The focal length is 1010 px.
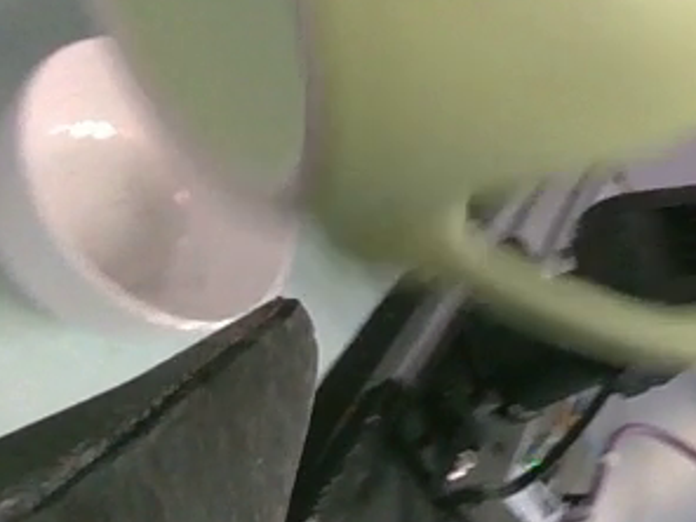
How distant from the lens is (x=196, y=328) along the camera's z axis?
35.9 centimetres

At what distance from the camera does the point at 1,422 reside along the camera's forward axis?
1.178 feet

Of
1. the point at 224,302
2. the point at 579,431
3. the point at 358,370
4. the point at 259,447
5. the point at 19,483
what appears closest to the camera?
the point at 19,483

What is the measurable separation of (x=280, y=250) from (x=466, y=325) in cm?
16.6

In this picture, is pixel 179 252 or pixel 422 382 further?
pixel 422 382

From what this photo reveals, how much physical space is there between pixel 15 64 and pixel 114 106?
40 millimetres

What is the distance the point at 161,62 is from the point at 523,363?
42.3 centimetres

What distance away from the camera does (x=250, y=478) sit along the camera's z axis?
130 millimetres

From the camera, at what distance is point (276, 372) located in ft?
0.45

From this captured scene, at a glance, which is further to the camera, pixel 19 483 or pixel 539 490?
pixel 539 490

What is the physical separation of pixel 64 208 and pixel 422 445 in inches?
7.58

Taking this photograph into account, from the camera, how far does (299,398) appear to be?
14.8cm

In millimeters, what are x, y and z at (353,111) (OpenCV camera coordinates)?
(1, -13, 93)

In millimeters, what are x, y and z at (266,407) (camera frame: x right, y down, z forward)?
(-9, 18, 134)

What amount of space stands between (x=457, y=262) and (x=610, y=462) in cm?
52.6

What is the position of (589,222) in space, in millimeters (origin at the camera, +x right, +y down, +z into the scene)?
(120, -19, 493)

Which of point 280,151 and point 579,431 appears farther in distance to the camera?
point 579,431

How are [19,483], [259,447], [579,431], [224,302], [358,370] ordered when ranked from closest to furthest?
[19,483] → [259,447] → [224,302] → [358,370] → [579,431]

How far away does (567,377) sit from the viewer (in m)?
0.51

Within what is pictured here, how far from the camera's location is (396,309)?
53.2 centimetres

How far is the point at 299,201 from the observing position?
10.4cm

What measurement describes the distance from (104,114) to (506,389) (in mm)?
243

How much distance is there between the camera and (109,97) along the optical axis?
0.40 m
